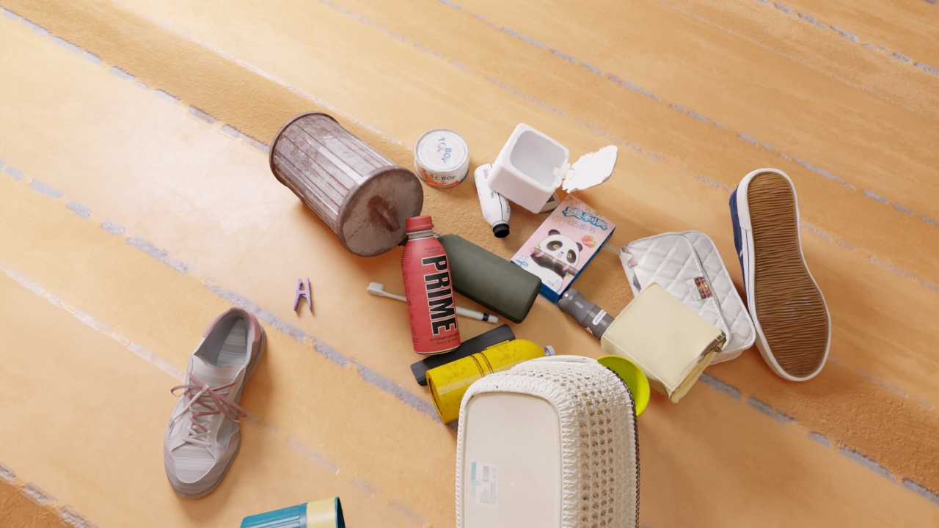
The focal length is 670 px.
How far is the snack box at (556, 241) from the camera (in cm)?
97.9
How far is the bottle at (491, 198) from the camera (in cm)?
100.2
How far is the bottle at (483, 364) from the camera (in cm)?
86.0
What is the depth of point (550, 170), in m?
0.930
